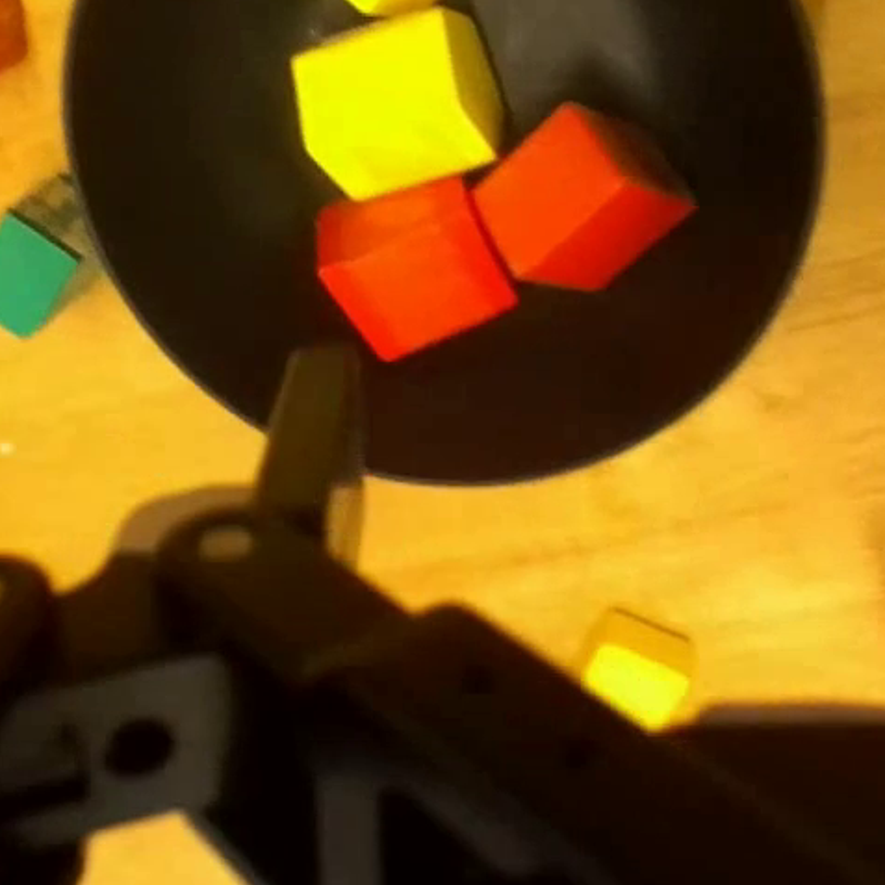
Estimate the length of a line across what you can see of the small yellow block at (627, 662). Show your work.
Real span ≈ 3.6 cm
Edges: (586, 642), (691, 694)
Span in pixels = sqrt((691 - 586)^2 + (694 - 642)^2) = 117 px
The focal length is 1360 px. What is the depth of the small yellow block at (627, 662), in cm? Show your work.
Depth = focal length * real span / span in pixels = 1360 * 3.6 / 117 = 41.8 cm
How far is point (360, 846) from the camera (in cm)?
9.2
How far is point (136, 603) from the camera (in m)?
0.109
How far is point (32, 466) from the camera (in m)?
0.439
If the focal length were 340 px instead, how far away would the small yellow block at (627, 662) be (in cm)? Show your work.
Depth = focal length * real span / span in pixels = 340 * 3.6 / 117 = 10.5 cm
